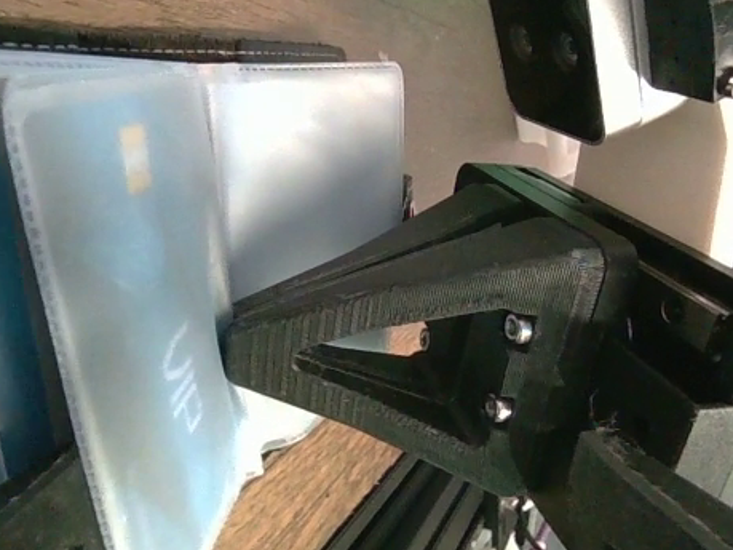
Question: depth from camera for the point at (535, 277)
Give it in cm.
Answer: Roughly 13 cm.

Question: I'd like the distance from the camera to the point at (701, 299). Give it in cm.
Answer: Estimated at 13 cm.

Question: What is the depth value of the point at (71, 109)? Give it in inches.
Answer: Its depth is about 3 in.

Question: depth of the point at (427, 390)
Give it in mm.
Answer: Approximately 157 mm.

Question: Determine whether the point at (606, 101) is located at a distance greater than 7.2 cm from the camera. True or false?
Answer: true

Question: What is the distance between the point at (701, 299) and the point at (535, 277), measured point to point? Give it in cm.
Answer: Around 3 cm.

